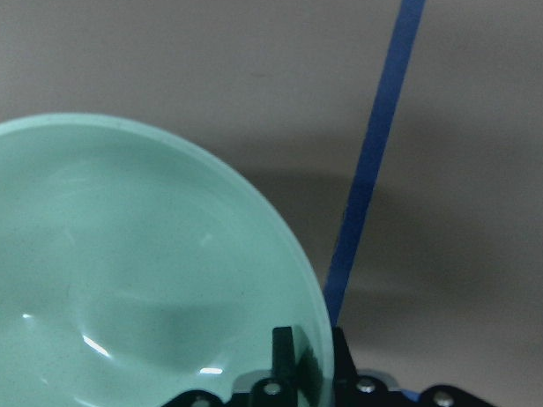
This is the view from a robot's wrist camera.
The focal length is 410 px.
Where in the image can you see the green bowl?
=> 123,275
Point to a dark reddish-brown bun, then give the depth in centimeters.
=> I don't see any dark reddish-brown bun in this image.
